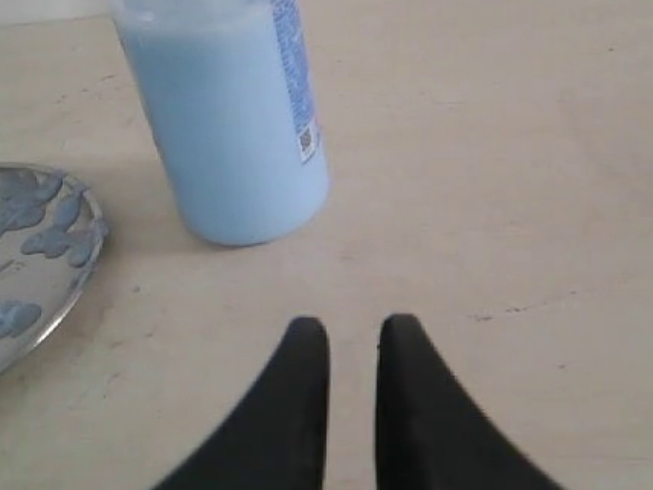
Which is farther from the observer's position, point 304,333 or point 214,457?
point 304,333

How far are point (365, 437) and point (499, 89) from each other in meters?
0.273

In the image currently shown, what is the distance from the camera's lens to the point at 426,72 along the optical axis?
0.521 m

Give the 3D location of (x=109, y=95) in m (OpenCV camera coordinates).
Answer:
(-0.162, -0.112, 0.562)

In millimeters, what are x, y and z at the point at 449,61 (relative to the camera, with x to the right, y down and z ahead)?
(88, -131, 527)

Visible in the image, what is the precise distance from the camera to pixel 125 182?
18.58 inches

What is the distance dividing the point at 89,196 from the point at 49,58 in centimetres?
24.2

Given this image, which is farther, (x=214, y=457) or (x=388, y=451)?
(x=388, y=451)

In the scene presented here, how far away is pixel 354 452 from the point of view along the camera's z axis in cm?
30.5

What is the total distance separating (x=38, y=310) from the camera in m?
0.390

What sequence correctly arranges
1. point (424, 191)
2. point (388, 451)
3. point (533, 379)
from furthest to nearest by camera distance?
point (424, 191) → point (533, 379) → point (388, 451)

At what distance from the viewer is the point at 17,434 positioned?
13.37 inches

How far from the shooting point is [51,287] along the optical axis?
0.405m

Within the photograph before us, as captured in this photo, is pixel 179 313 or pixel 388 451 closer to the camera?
pixel 388 451

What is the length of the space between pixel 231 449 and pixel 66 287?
1.115 ft

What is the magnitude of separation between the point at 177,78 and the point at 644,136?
26.6cm

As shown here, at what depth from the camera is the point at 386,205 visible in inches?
16.40

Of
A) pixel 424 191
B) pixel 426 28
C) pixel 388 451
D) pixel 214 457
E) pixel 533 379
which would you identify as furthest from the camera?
pixel 426 28

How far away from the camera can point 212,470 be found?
0.077 meters

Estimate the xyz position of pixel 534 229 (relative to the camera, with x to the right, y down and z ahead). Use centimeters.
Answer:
(10.7, -0.8, 38.3)

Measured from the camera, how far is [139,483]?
311 millimetres

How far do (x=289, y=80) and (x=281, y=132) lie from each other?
0.026 meters

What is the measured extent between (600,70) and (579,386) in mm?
259
